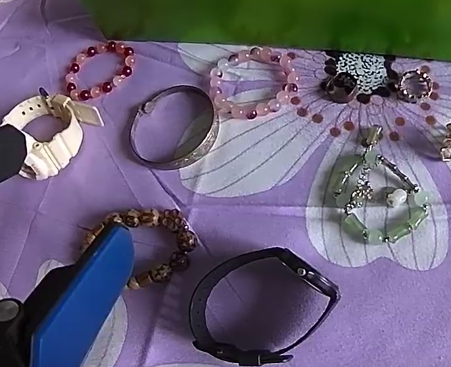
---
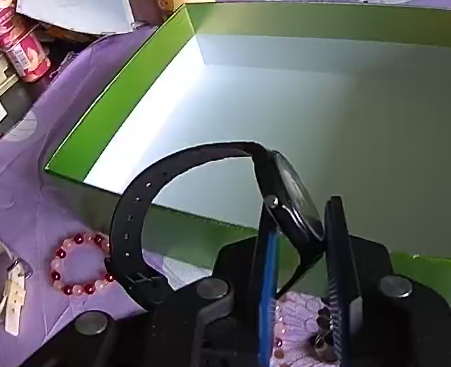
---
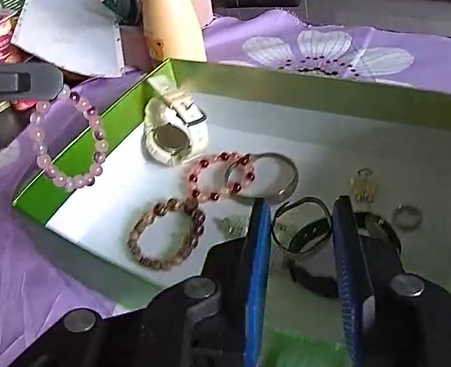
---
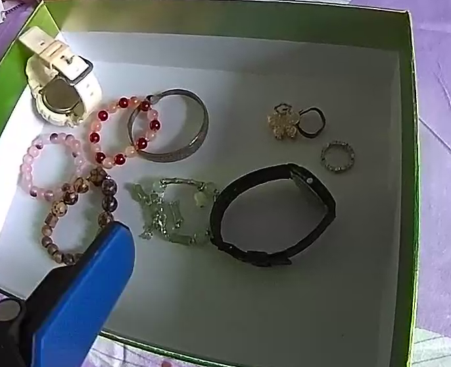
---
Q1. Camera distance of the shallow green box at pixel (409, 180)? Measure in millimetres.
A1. approx. 179 mm

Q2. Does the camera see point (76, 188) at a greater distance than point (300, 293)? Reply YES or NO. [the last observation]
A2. YES

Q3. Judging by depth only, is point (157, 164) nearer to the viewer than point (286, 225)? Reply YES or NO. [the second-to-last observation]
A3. NO

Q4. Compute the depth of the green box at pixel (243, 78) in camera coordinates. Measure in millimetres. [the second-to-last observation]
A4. approx. 339 mm

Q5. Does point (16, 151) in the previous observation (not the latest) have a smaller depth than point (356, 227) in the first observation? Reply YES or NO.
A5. NO

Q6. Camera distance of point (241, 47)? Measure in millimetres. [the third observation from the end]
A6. approx. 359 mm

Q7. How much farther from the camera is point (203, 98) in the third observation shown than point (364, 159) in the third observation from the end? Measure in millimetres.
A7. 106 mm

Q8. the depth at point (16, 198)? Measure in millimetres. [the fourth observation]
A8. approx. 286 mm

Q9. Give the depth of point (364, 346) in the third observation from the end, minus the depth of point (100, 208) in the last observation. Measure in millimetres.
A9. -204 mm

